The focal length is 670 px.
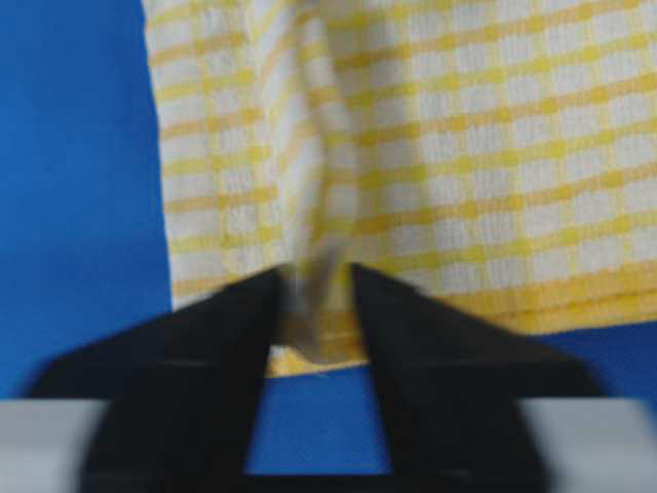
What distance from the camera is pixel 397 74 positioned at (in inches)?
8.00

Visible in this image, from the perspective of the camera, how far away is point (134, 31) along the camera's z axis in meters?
0.242

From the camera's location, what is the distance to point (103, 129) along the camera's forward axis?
0.781 feet

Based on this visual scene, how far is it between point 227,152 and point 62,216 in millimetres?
68

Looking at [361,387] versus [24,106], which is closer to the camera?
[361,387]

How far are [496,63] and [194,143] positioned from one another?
97 millimetres

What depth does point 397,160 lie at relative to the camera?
0.200 meters

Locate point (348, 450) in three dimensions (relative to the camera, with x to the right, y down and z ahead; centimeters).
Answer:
(0.7, 5.8, 20.1)

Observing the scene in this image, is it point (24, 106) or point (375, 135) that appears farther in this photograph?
point (24, 106)

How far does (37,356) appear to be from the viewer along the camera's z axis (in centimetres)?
22.8

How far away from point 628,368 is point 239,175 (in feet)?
0.421

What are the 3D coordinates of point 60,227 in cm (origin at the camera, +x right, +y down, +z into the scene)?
(-9.3, -1.0, 23.5)

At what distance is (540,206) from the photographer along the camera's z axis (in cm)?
19.0

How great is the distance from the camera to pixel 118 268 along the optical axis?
8.95 inches

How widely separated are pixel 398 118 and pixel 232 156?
5.4 centimetres

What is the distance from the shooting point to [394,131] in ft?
0.659

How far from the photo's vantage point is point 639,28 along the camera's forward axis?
0.190m

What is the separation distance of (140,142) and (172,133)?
0.067 feet

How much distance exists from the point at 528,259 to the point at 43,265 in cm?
16.2

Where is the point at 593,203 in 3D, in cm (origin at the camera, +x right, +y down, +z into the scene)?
(7.5, -1.5, 18.6)

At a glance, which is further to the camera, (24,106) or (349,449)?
(24,106)
